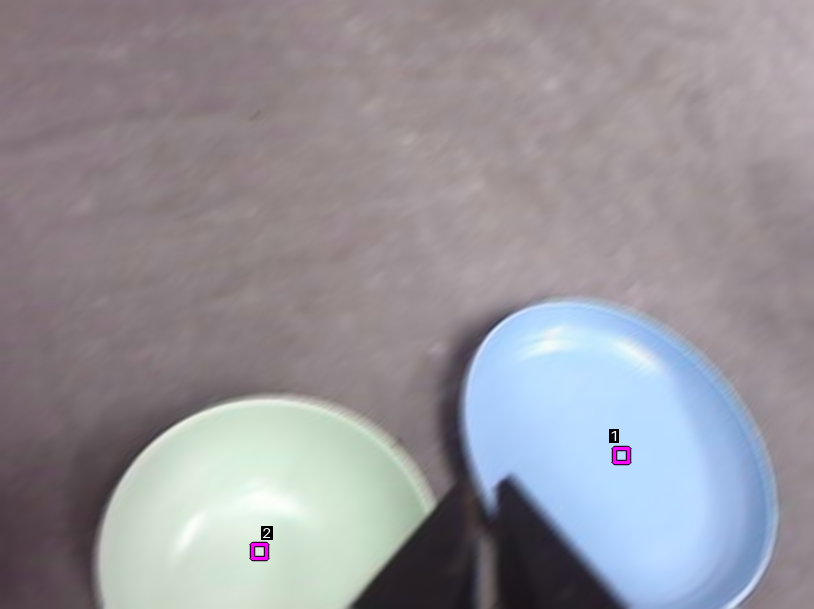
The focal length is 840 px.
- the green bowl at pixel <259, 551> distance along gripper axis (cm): 22
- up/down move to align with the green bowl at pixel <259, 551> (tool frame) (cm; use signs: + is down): 17
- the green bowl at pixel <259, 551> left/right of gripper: left
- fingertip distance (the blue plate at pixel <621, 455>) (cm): 39
